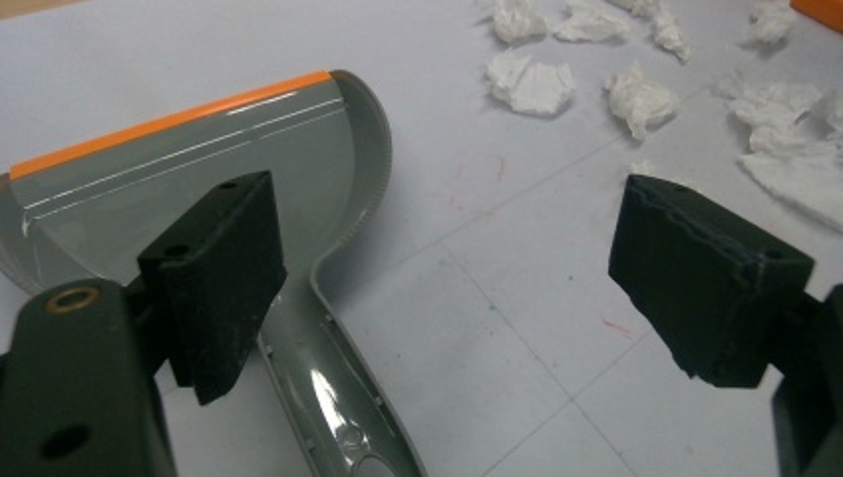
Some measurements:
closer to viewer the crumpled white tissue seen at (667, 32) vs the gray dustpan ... the gray dustpan
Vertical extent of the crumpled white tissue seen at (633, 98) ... 0.016 metres
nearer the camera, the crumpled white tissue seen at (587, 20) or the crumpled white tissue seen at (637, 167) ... the crumpled white tissue seen at (637, 167)
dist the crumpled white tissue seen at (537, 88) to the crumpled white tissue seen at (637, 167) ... 0.084 metres
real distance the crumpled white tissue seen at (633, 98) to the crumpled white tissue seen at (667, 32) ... 0.102 metres
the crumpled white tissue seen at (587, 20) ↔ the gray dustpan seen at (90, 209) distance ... 0.344 metres
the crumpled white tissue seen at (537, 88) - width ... 0.054 metres
